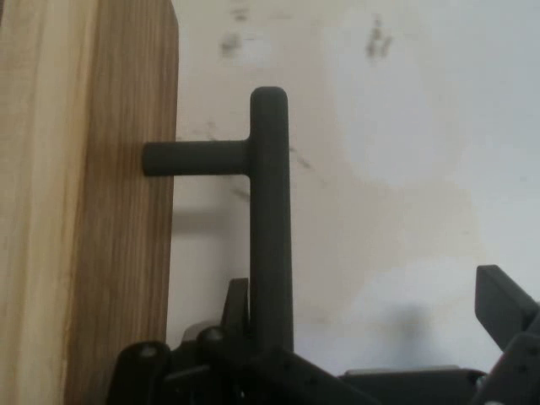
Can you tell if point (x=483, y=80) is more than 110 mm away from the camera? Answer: yep
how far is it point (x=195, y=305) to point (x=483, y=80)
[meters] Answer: Approximately 0.189 m.
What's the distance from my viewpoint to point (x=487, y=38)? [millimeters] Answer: About 281 mm.
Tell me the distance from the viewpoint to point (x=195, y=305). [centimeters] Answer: It's about 24.0 cm away.
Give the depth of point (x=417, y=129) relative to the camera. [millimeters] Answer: Looks like 265 mm.
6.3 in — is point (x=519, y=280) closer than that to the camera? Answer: nope
